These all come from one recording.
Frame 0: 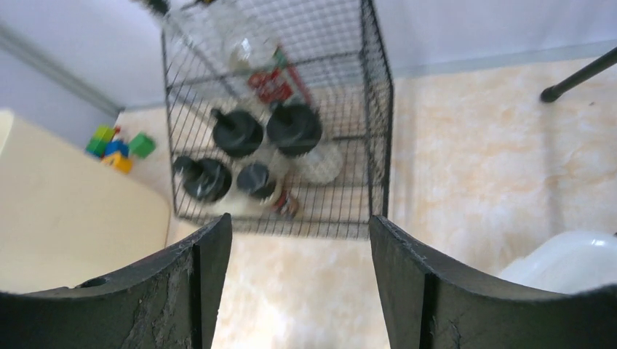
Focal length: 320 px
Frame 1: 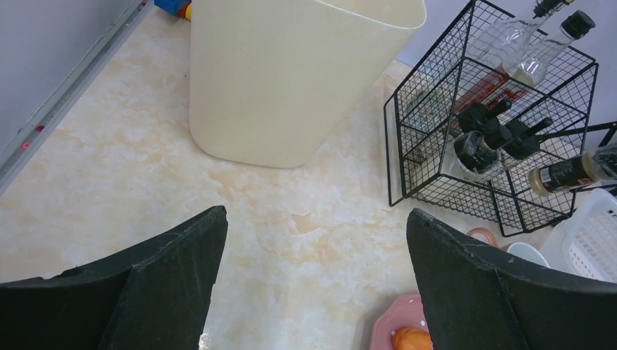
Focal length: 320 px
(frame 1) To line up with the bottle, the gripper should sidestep right.
